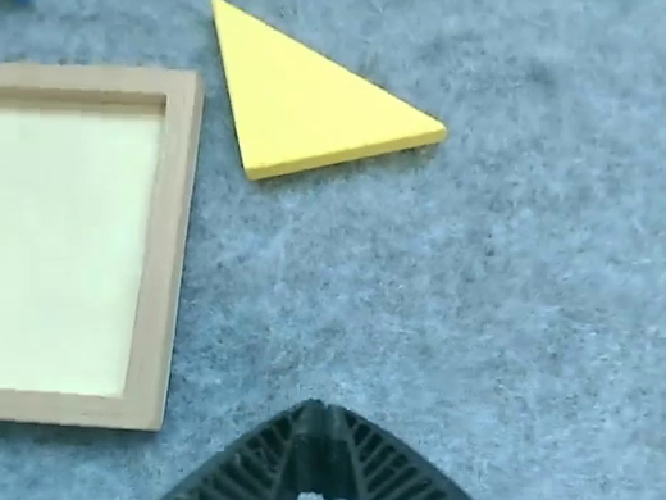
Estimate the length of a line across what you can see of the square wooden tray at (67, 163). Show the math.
Physical size ~ 11.8 cm
Opposite edges: (60, 423), (70, 66)
Apparent size = sqrt((70 - 60)**2 + (423 - 66)**2) = 357 px
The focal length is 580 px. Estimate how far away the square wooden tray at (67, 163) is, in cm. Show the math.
Distance = focal length * physical size / apparent size = 580 * 11.8 / 357 = 19.2 cm
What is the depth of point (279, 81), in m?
0.195
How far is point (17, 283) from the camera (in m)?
0.189
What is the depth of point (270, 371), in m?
0.185
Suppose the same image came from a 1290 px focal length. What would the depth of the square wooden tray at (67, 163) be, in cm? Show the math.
Distance = focal length * physical size / apparent size = 1290 * 11.8 / 357 = 42.6 cm
